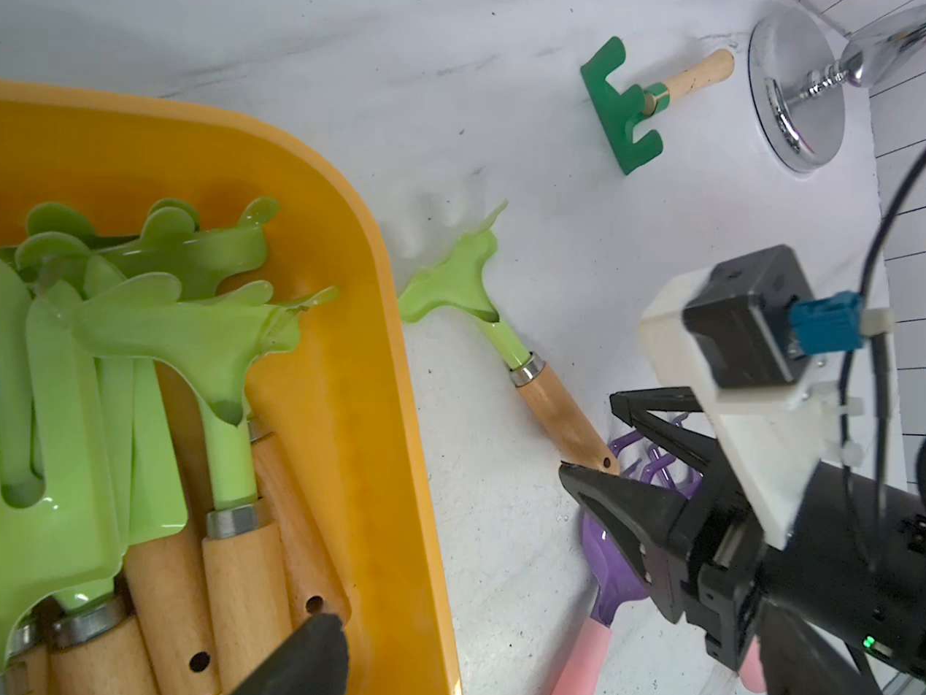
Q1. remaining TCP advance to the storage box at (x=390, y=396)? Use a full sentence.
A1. Measured along the approach axis, the fingertips are short of the storage box at (x=390, y=396) by 3.6 inches.

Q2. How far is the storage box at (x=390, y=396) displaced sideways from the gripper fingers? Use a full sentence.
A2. The TCP must translate sideways to align with the storage box at (x=390, y=396), by 2.1 inches to the left.

